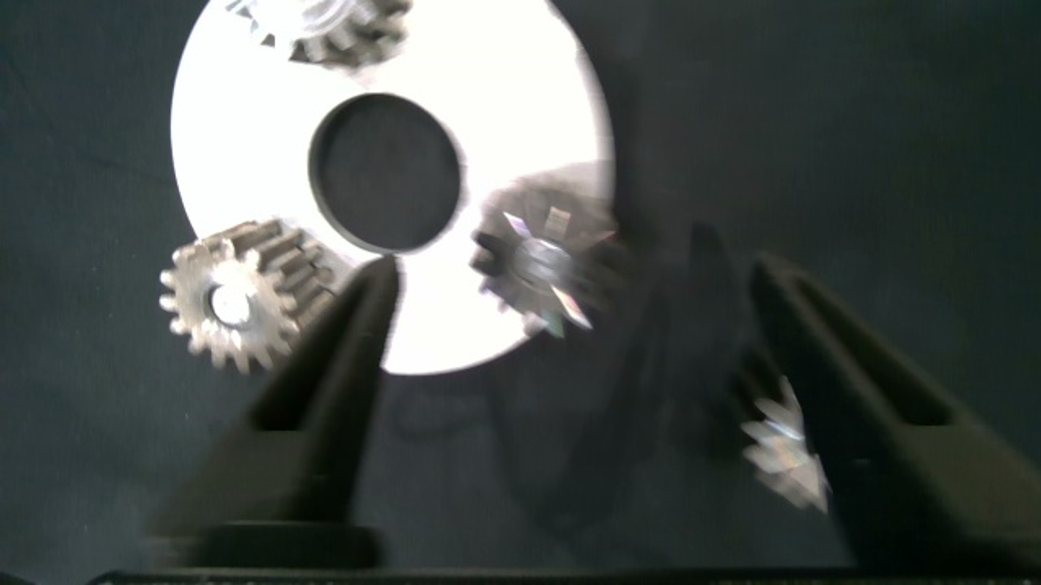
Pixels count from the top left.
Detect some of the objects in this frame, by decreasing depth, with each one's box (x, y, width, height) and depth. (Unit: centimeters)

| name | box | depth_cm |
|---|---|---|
| silver metal gear | [742, 377, 86, 135] | 17.2 |
| white disc | [171, 0, 442, 374] | 15.4 |
| silver metal gear | [472, 182, 143, 154] | 14.6 |
| silver metal gear | [159, 219, 174, 155] | 14.6 |

